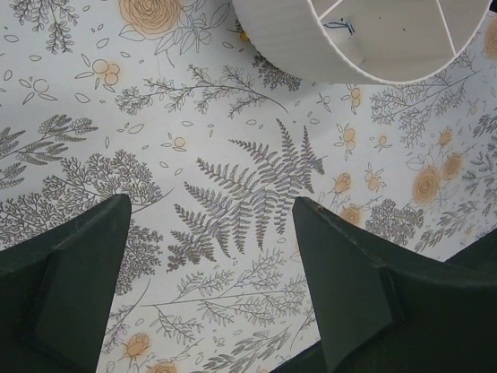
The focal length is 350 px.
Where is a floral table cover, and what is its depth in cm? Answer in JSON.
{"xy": [100, 73], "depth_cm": 22.0}
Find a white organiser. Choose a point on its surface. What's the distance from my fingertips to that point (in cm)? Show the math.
Where the fingertips would meet: pixel (210, 203), depth ≈ 14.9 cm
White organiser: pixel (369, 16), depth ≈ 22.3 cm
Ahead = object depth − fingertip depth = 22.3 − 14.9 = 7.4 cm
Right of the fingertips ≈ 10.1 cm
Down from the fingertips ≈ -11.0 cm
Total distance = √(ahead² + right² + down²) = √(7.4² + 10.1² + (-11.0)²) = 16.7 cm
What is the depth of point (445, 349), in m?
0.057
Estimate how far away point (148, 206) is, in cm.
25.0
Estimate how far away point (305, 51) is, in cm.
18.9
